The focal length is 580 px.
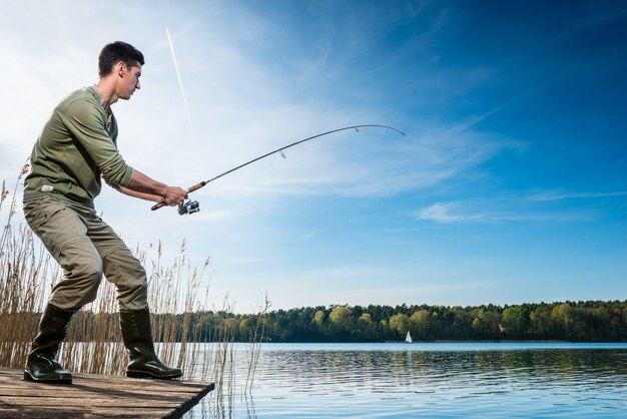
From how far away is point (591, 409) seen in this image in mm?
9688

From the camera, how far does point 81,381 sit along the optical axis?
3.42m

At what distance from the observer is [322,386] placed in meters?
13.2

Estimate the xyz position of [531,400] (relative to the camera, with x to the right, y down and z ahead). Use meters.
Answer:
(4.13, 3.61, 10.90)

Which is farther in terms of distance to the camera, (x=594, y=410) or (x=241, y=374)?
(x=241, y=374)

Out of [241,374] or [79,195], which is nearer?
[79,195]

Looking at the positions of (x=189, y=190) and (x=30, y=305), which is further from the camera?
(x=30, y=305)

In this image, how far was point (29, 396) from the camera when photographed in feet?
8.52

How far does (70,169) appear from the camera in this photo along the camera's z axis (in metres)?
3.19

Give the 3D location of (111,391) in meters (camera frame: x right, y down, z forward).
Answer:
(-1.05, 0.94, 2.99)

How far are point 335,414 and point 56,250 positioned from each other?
21.1ft

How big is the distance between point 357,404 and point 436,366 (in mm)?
13959

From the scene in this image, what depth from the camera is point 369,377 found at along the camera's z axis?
1634 cm

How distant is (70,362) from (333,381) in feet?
34.0

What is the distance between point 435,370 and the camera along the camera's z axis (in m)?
20.0

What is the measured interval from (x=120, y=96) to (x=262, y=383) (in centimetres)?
1140

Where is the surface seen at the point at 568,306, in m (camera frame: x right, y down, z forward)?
(35.13, 13.32, 79.31)

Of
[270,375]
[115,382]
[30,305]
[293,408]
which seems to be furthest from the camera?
[270,375]

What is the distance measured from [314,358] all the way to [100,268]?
29396 millimetres

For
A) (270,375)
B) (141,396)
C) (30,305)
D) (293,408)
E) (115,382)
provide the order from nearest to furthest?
(141,396)
(115,382)
(30,305)
(293,408)
(270,375)

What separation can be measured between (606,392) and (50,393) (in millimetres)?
12251

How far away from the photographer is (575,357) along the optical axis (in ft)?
103

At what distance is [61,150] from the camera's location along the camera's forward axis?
3.17 meters
